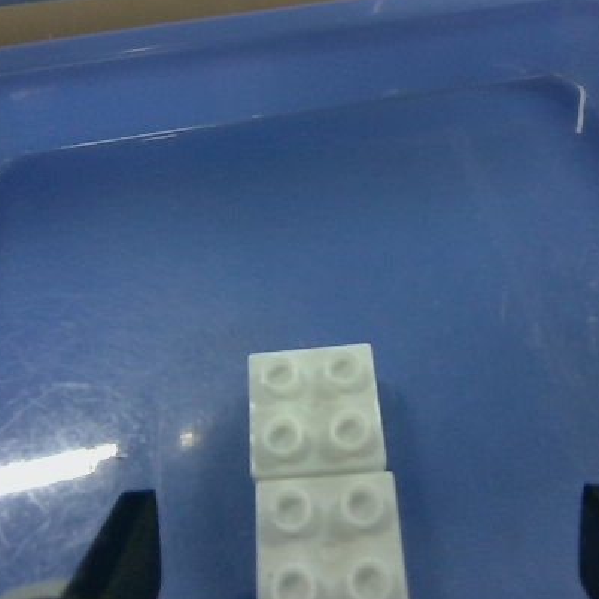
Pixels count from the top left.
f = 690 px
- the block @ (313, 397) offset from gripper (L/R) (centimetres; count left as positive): 1.2
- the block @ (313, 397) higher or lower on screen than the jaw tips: higher
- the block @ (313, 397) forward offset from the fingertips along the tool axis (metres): 0.014
